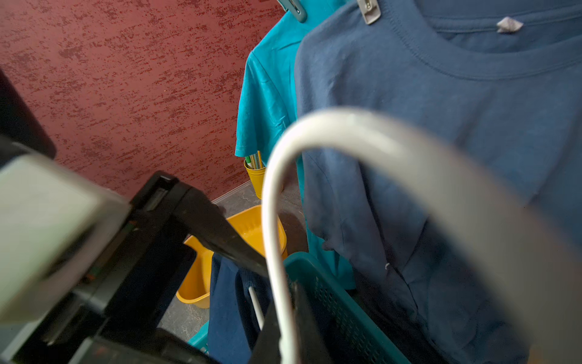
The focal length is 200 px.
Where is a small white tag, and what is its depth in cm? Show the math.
Pixel: (508, 25)
Opposite edges: (496, 25), (523, 25)
Span in pixels = 523 - 496 = 27 px
Physical span ≈ 2.0 cm
Depth = focal length · physical span / span in pixels = 200 · 2.0 / 27 = 14.8 cm
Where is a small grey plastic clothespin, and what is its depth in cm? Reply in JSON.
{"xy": [300, 11], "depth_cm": 25.2}
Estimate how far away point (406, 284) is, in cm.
32.6
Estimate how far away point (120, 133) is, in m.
0.53
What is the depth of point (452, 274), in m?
0.29
